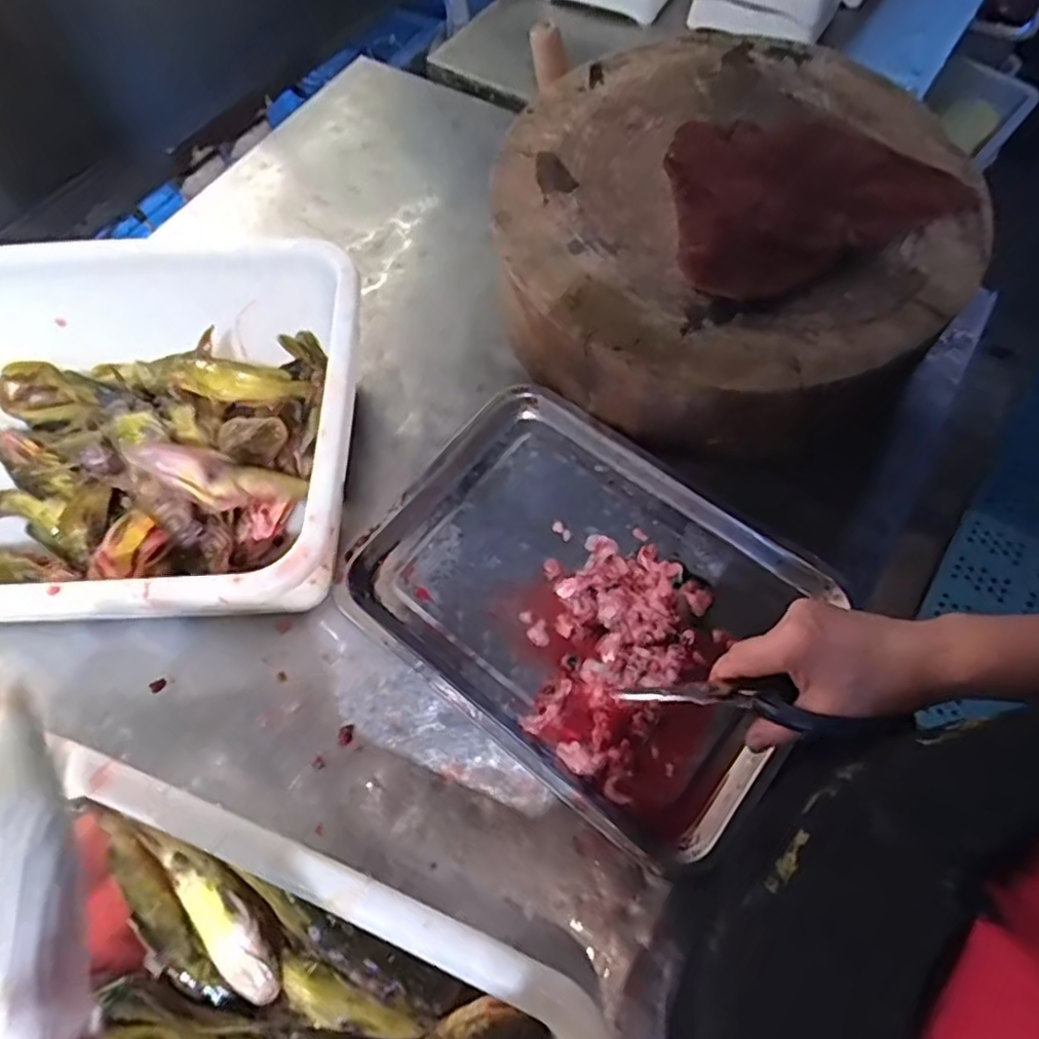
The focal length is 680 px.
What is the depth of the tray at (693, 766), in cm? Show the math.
Edges: (426, 469), (785, 760)
Real size ≈ 35.8 cm
Size in pixels = √((785 − 426)² + (760 − 469)²) = 462 px
Depth = focal length × real size ÷ size in pixels = 680 × 35.8 ÷ 462 = 52.7 cm
